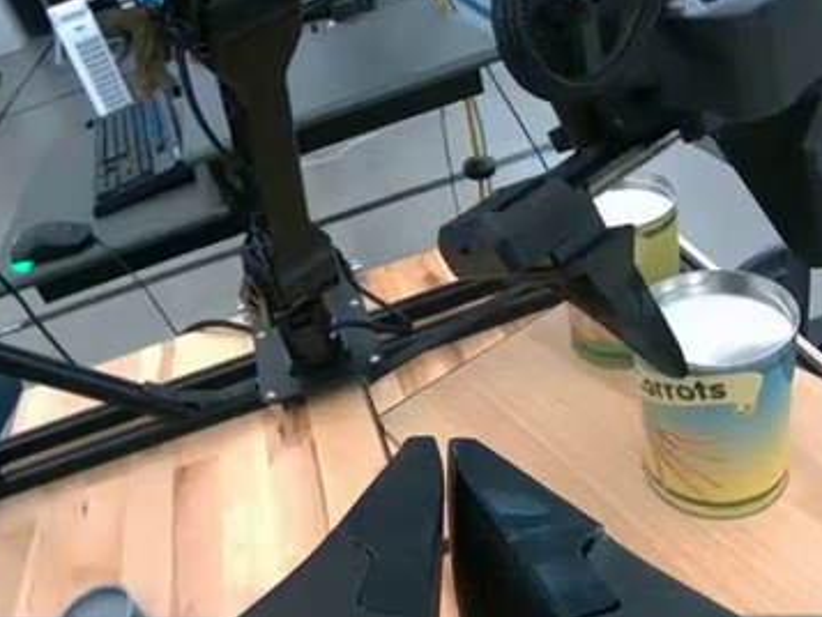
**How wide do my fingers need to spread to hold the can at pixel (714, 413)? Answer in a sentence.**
Edge to edge, the can at pixel (714, 413) spans 6.4 cm.

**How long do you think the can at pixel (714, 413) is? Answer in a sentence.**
From one end to the other, the can at pixel (714, 413) is roughly 11.6 cm.

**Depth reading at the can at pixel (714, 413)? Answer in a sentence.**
Looking through the camera, the can at pixel (714, 413) is about 31.9 cm away.

